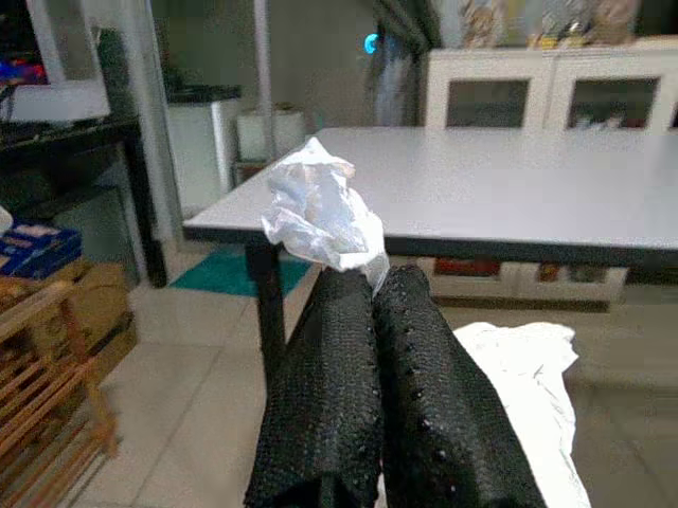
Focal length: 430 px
which of the point at 42,479 and the crumpled white paper wad at 317,216 does the camera see from farther away
Answer in a sentence.

Out of the point at 42,479 and the crumpled white paper wad at 317,216, the one further from the camera is the point at 42,479.

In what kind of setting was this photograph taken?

The photograph was taken indoors, in a room with a pale tiled floor.

Which is further into the scene, the point at 47,368 or the point at 581,121? Answer in a sentence.

Comparing the point at 47,368 with the point at 581,121, the object at greater depth is the point at 581,121.

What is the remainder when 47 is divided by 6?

The remainder when 47 is divided by 6 is 5.

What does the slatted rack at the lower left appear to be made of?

The slatted rack appears to be made of wood or a similar cane-like material.

Q: distance between the point at 58,39 and the crumpled white paper wad at 317,216? Answer in a sentence.

The point at 58,39 and the crumpled white paper wad at 317,216 sit about 136.1 cm from each other.

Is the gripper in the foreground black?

Yes, the gripper in the foreground is black.

